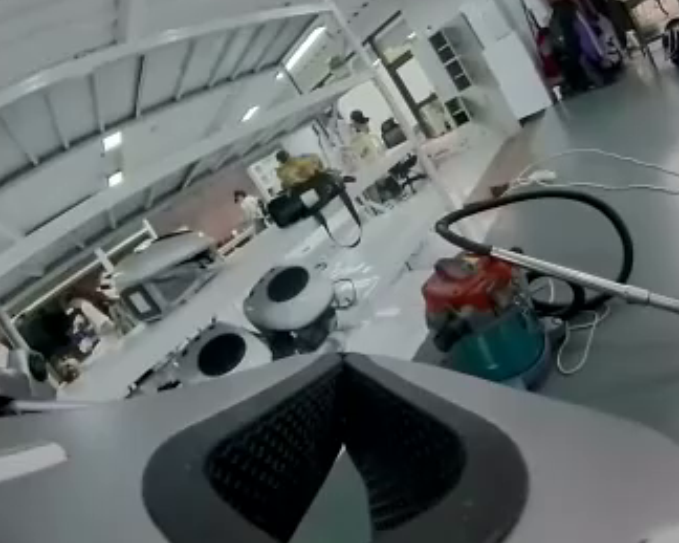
Kindly provide the distance between the canister at (489,311) and point (296,219). Give it in m.
=> Approximately 0.77 m.
Which sits further from the lens, point (510,372) or point (629,179)?
=> Point (629,179) is further.
Is point (610,74) or the canister at (489,311) the nearer one?
=> Looks like the canister at (489,311).
